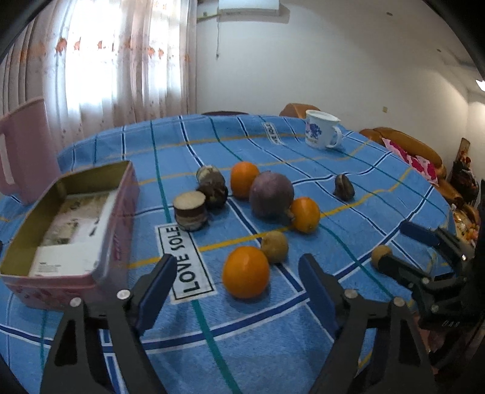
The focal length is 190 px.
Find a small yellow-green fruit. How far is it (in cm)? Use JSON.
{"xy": [273, 242], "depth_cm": 15.0}
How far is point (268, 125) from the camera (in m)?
0.477
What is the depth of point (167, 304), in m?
0.118
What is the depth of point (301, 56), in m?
1.743
